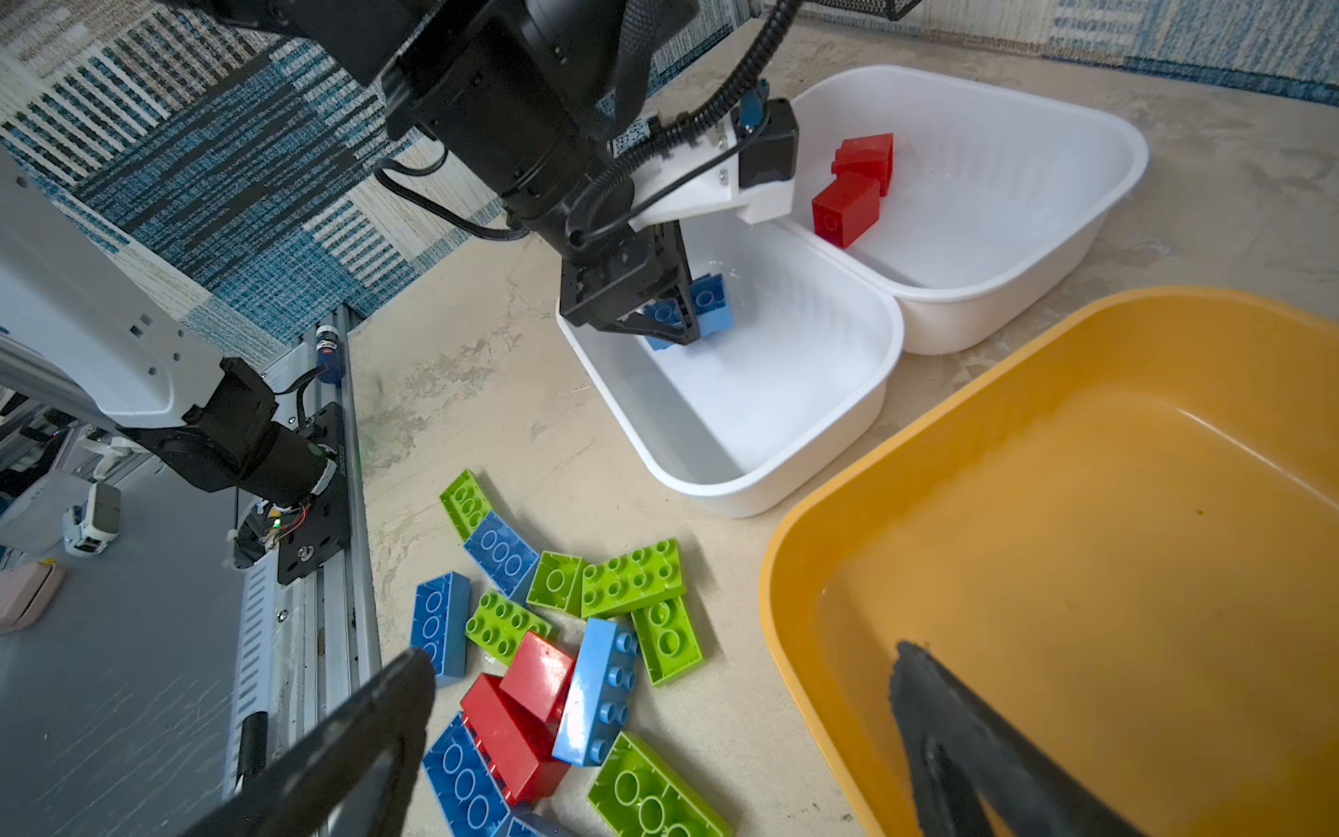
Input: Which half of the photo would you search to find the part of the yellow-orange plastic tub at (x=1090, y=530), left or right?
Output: Right.
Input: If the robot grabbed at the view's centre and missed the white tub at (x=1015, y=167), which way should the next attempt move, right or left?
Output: Right.
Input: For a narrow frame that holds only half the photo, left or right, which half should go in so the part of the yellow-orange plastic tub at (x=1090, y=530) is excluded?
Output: Left.
